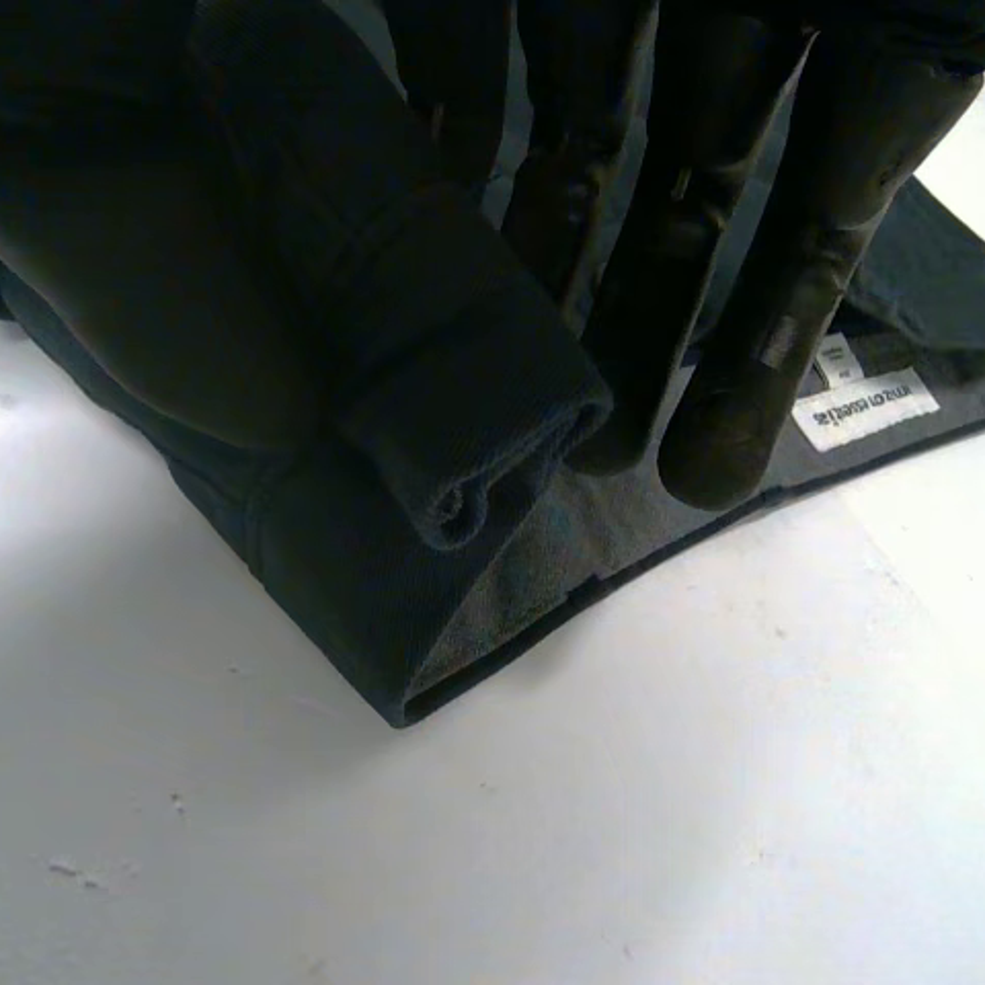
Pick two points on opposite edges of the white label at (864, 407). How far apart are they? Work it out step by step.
True size ≈ 1.7 cm
Endpoints: (857, 382), (873, 433)
Size in pixels = √((873 - 857)² + (433 - 382)²) = 53 px
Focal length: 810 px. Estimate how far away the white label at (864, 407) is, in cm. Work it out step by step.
Distance from the camera = focal length × true size / size in pixels = 810 × 1.7 / 53 = 26.0 cm
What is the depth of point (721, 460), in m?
0.118
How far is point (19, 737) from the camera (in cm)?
12.9
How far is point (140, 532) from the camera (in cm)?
14.6
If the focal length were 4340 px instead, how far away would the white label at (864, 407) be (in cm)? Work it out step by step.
Distance from the camera = focal length × true size / size in pixels = 4340 × 1.7 / 53 = 139.2 cm
